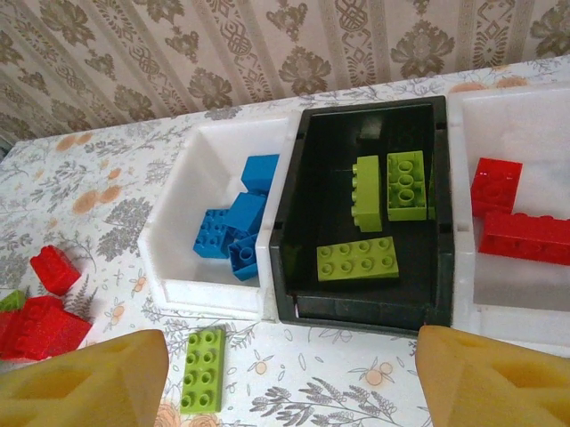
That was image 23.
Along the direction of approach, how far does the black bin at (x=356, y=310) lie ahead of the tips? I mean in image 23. 0.121 metres
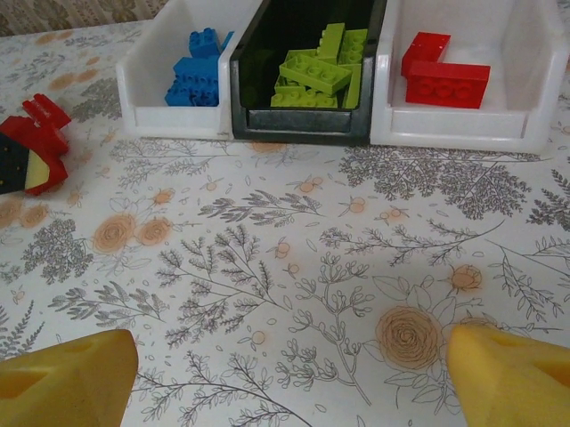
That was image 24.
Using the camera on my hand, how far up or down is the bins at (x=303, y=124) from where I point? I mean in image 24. up 0.016 metres
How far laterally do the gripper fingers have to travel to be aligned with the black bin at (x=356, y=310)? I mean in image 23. right 0.048 metres
